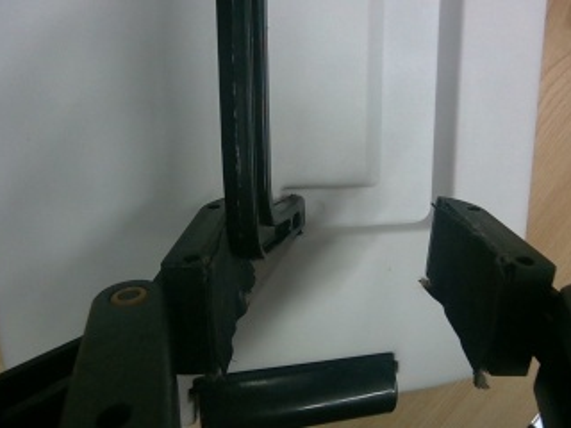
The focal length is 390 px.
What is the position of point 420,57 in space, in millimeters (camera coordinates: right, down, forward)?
(46, -53, 128)

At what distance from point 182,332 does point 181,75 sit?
0.078 meters

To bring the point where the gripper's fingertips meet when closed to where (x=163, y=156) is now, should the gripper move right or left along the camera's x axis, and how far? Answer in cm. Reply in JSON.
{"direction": "left", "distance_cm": 5.2}

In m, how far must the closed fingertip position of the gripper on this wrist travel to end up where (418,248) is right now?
0.040

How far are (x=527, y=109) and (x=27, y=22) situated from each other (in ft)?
0.519

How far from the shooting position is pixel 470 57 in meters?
0.127

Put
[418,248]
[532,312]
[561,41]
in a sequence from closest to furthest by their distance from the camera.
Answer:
[532,312] < [418,248] < [561,41]

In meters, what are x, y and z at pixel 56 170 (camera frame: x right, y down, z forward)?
(-0.066, -0.013, 0.114)

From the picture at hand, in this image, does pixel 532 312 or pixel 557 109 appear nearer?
pixel 532 312

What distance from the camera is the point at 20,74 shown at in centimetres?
10.9

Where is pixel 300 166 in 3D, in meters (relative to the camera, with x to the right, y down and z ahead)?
(0.005, -0.015, 0.127)

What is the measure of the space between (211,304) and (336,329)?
7.4cm

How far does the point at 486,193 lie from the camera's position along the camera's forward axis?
0.136 metres

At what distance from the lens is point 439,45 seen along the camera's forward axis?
128 millimetres

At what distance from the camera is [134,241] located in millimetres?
121

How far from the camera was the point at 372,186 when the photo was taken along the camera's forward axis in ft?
0.435

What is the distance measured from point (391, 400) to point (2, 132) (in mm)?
146

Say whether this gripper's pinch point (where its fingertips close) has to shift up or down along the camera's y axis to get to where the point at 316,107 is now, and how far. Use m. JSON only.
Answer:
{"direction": "up", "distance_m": 0.042}

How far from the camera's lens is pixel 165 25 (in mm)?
114

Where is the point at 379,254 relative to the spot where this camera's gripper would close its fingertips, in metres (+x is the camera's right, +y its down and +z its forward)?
(0.018, 0.006, 0.021)

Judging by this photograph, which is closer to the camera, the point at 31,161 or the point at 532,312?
the point at 532,312

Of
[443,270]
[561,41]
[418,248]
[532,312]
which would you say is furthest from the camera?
[561,41]

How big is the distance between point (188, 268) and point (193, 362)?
0.019m

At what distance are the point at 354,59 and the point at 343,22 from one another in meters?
0.012

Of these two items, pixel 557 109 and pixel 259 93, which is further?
pixel 557 109

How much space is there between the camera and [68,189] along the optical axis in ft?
0.379

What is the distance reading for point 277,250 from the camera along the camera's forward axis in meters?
0.129
